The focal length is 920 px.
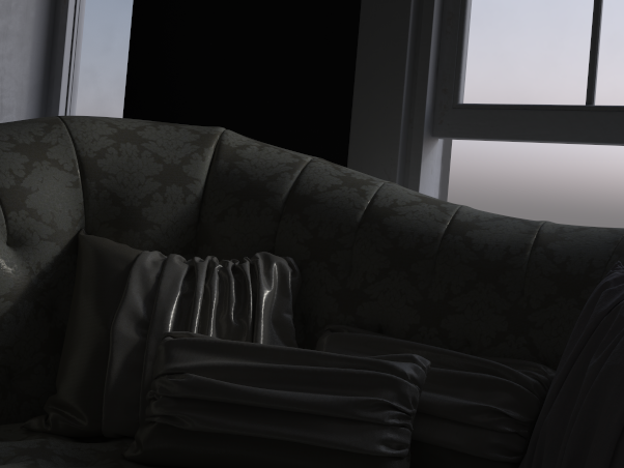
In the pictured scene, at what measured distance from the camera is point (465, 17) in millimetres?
2674

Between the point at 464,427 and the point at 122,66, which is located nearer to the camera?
the point at 464,427

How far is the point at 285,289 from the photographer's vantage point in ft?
6.79

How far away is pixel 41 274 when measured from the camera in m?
2.10

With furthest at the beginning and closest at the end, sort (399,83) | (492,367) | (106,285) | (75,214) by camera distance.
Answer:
(399,83) → (75,214) → (106,285) → (492,367)

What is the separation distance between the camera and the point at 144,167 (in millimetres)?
2243

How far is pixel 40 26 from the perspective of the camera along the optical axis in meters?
4.20

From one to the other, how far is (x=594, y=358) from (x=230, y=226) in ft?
3.29

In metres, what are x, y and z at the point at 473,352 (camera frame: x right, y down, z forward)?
(0.34, 0.25, 1.92)

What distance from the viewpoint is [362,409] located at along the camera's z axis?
5.33 feet

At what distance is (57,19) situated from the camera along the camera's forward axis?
13.9 ft

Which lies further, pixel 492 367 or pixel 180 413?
pixel 492 367

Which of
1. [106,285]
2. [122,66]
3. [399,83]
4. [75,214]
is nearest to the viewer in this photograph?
[106,285]

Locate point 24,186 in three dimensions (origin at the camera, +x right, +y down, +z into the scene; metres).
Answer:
(-0.64, -0.11, 2.09)

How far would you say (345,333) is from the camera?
1981 millimetres

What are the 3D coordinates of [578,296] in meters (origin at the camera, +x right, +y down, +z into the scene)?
(0.54, 0.13, 1.83)

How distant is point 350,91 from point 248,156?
0.74 m

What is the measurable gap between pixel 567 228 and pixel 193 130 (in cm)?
98

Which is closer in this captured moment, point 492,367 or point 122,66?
point 492,367

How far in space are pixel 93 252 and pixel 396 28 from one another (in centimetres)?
116

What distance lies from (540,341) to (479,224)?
0.34 m

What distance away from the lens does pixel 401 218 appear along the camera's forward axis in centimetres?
213

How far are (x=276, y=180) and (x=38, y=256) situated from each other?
579 millimetres
